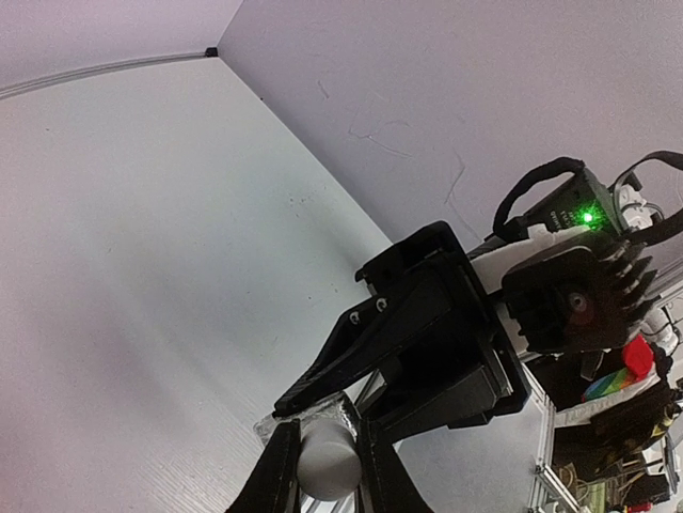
[INFO] straight-line distance the white cap located at (327, 457) to the surface at (534, 25): 68.5 cm.
[INFO] the white cap located at (327, 457) depth (from camera): 7.2 cm.
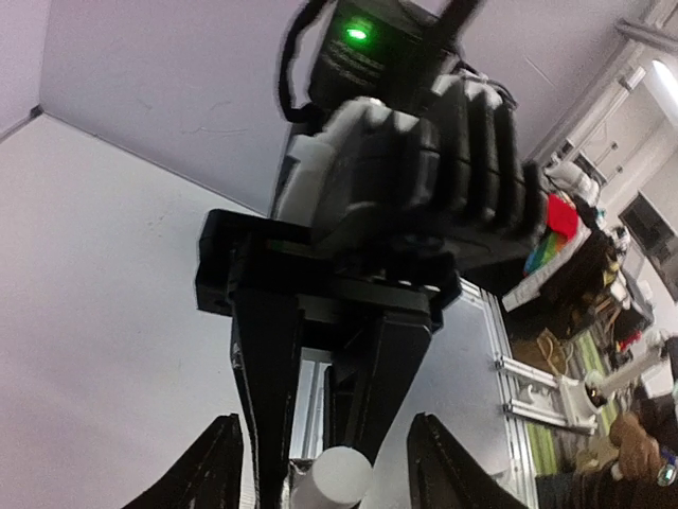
[INFO] straight-line distance the surface at (414, 64) to the green lamp located at (356, 33): 2.7 cm.
[INFO] the surface at (414, 64) depth (from camera): 13.4 cm.
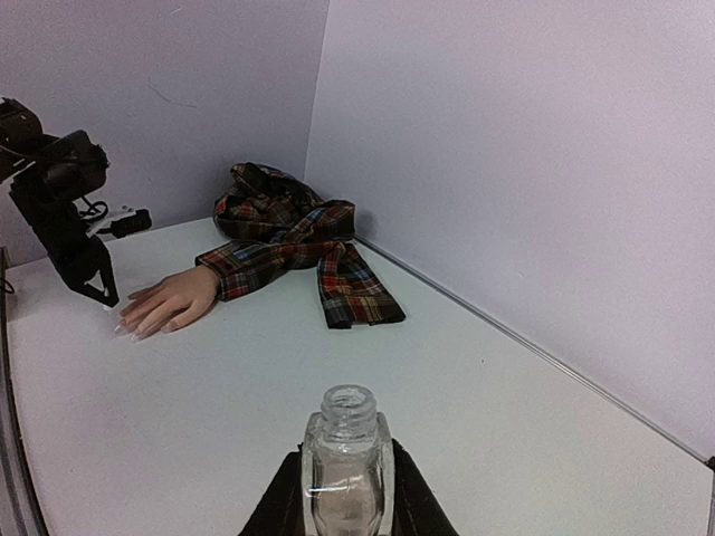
[INFO] straight-line distance the surface at (63, 173) to the surface at (125, 376): 25.7 cm.
[INFO] the surface at (412, 518) depth (from camera): 6.5 cm.
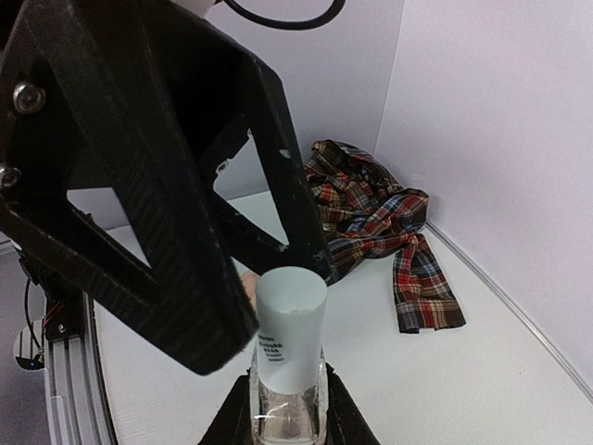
[INFO] straight-line distance the surface at (124, 13) to the surface at (56, 208): 4.9 cm.
[INFO] the surface at (56, 208) depth (from camera): 6.5 cm.
